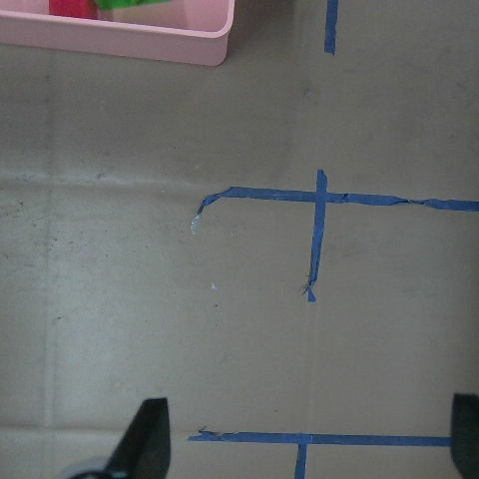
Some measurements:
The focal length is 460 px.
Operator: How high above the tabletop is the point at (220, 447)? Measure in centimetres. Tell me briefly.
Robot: Measured up from the tabletop, the point at (220, 447) is at 0.0 centimetres.
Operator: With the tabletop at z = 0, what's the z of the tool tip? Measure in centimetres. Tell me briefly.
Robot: The fingertips are 29.0 centimetres off the tabletop.
